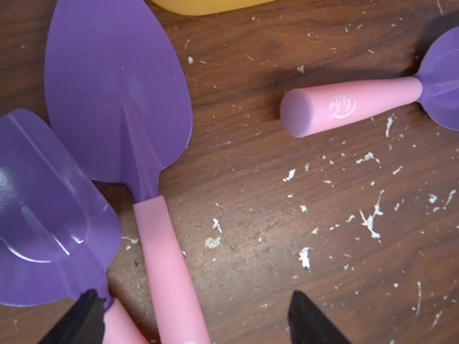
Prompt: After mirroring the image horizontally, which of the two has the larger x coordinate, the square purple scoop at (5,208) or the pointed purple trowel at (115,73)?
Response: the square purple scoop

Prompt: Pulling the pointed purple trowel at (115,73) toward the side edge of the photo it's farthest from: right or left?
Response: right

